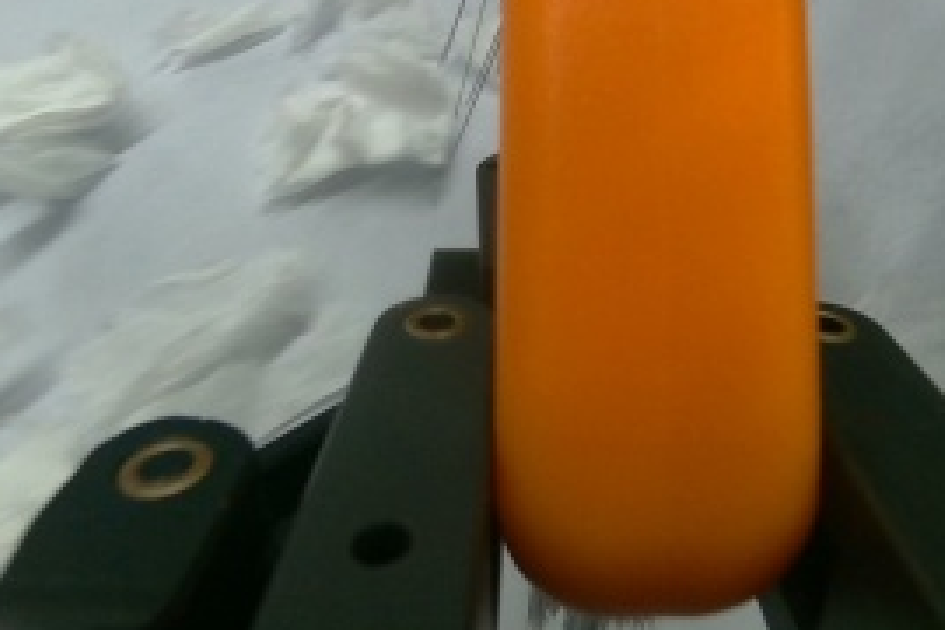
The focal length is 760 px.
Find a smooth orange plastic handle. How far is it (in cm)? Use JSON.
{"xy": [656, 362], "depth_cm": 6.5}
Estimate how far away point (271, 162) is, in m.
0.21
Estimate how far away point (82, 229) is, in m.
0.19
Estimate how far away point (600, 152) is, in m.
0.07
